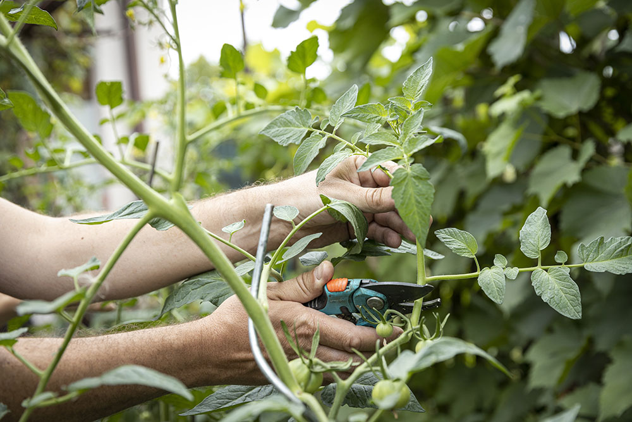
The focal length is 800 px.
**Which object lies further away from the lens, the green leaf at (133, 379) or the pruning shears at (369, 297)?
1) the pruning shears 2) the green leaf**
1)

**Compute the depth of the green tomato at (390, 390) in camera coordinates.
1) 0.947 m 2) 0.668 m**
2)

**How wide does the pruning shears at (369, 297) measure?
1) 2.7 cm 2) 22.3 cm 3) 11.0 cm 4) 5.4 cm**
4)

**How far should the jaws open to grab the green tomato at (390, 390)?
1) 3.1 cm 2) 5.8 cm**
1)

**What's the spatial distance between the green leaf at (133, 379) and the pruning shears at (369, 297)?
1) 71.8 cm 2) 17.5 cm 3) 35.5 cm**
3)

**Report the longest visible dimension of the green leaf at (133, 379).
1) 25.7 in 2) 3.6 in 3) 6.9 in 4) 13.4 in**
2)

